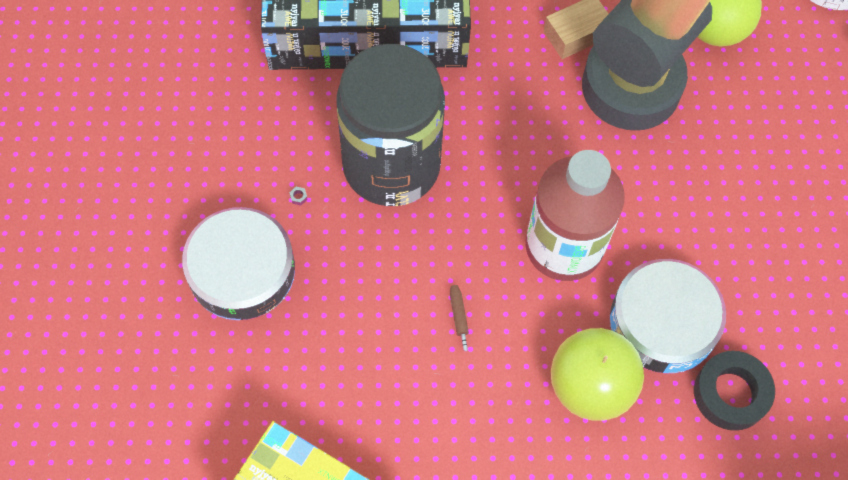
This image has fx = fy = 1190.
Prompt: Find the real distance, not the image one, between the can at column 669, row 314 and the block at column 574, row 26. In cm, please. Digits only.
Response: 27.2

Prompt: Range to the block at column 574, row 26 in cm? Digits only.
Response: 101.8

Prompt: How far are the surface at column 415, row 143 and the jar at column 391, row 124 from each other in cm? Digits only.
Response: 2.8

